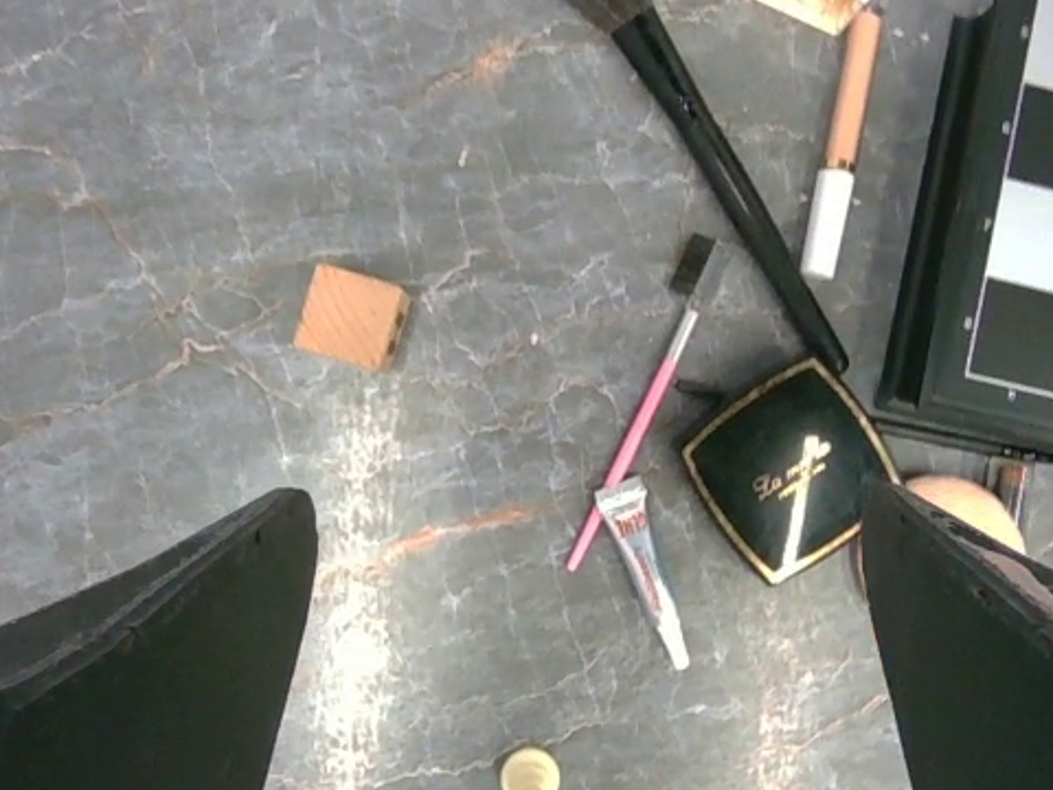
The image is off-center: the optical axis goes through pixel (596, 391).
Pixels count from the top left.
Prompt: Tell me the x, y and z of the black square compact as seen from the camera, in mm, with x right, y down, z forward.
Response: 66, 22, 335

